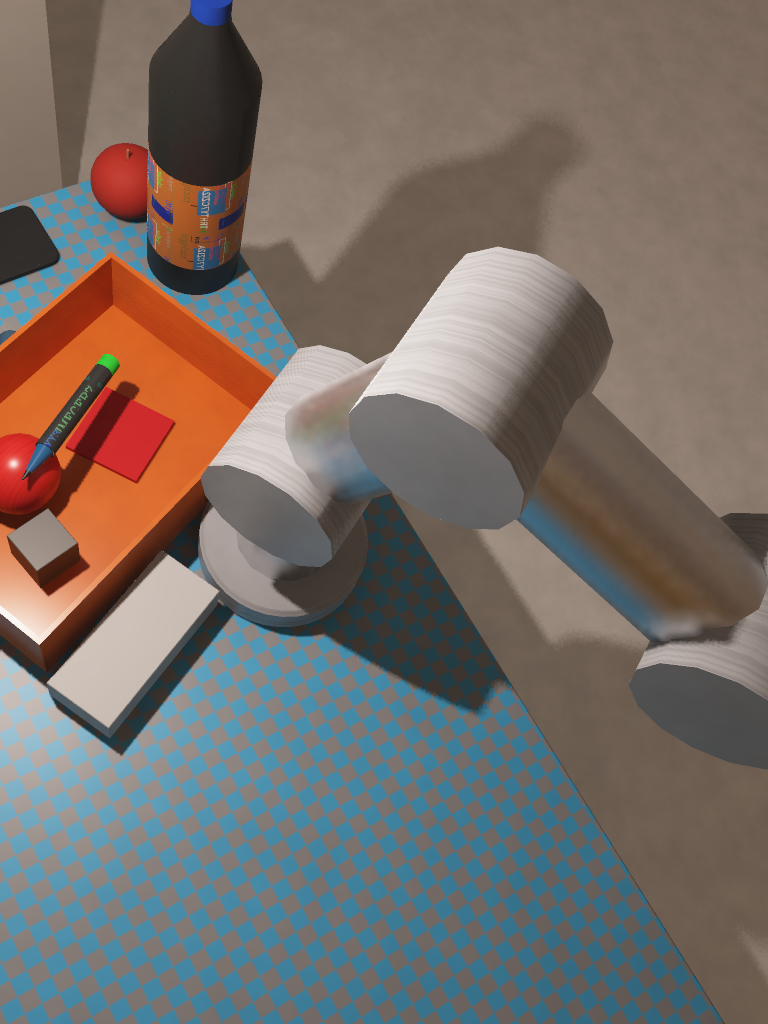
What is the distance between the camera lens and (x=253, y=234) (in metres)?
1.84

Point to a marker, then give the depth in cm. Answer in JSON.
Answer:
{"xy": [72, 412], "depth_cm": 89.5}

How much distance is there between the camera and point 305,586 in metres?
0.92

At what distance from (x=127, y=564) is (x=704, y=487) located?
46.88 inches

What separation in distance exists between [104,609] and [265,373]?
0.24m

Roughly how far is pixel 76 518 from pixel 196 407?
151 mm

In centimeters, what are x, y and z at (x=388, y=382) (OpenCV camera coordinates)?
(0.2, -6.9, 58.2)

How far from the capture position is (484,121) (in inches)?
80.59

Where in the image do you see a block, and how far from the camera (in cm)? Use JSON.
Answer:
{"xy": [133, 643], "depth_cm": 86.8}

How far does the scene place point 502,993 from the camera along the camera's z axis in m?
0.85

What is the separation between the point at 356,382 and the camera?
0.68 m

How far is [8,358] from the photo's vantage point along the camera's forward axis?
3.029ft

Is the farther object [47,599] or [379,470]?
[47,599]

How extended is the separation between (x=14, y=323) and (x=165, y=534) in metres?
0.26

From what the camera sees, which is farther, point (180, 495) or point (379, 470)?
point (180, 495)

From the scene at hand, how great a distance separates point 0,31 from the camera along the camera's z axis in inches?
52.07

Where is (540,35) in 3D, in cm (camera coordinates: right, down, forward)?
(30.9, -94.0, 217.2)

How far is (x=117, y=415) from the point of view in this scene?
97.6 cm

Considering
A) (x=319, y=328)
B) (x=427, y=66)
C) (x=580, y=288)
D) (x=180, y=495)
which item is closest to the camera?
(x=580, y=288)
